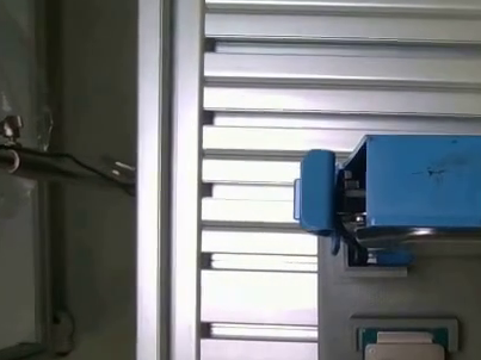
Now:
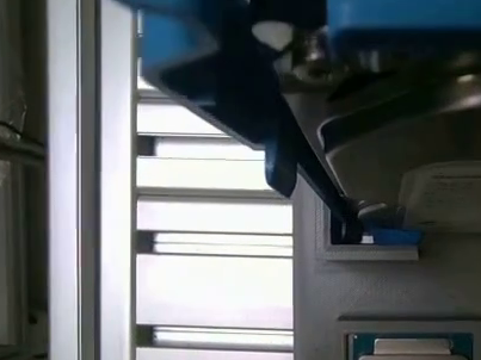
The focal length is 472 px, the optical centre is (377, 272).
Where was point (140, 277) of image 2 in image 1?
[203, 286]
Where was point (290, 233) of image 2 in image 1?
[315, 254]
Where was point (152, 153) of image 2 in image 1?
[211, 195]
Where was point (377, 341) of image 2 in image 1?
[379, 333]
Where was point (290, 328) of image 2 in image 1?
[315, 324]
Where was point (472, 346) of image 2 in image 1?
[447, 337]
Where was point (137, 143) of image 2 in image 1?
[202, 188]
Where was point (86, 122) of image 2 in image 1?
[163, 172]
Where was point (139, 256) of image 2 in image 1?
[202, 271]
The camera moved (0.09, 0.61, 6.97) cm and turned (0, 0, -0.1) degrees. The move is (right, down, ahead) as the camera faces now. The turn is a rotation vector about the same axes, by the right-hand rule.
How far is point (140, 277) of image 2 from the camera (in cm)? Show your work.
In image 1: (203, 286)
Lens distortion: small
Corrected for the turn = (203, 286) rotated by (0, 0, 0.1) degrees = (203, 286)
Parallax in x = 203 - 140 = 63 px
Pixels from centre = 203 - 377 = -174 px
Depth = (focal length * move right - pixels from centre * move ahead) / parallax = (472 * 0.09 - (-174) * 6.97) / 63 = (42.48 - (-1212.78)) / 63 = 1255.26 / 63 = 19.9 cm
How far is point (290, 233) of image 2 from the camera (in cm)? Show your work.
In image 1: (315, 254)
Lens distortion: small
Corrected for the turn = (315, 254) rotated by (0, 0, 0.1) degrees = (315, 254)
Parallax in x = 315 - 290 = 25 px
Pixels from centre = 315 - 377 = -62 px
Depth = (focal length * move right - pixels from centre * move ahead) / parallax = (472 * 0.09 - (-62) * 6.97) / 25 = (42.48 - (-432.14)) / 25 = 474.62 / 25 = 19.0 cm
